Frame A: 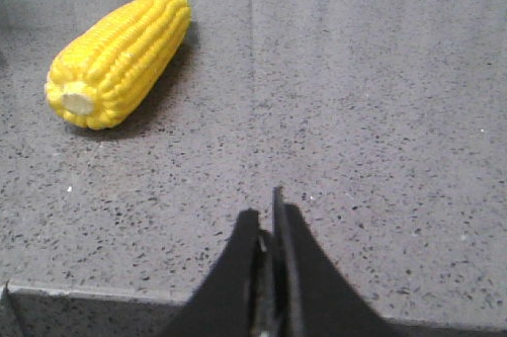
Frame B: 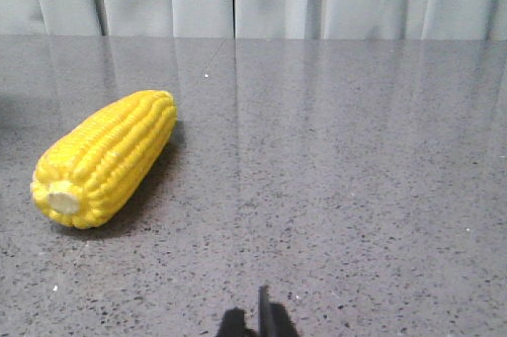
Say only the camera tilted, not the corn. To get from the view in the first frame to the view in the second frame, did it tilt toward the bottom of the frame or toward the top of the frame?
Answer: toward the top of the frame
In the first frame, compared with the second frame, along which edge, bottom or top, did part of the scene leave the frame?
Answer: top
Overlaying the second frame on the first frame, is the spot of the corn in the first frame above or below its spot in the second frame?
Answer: above
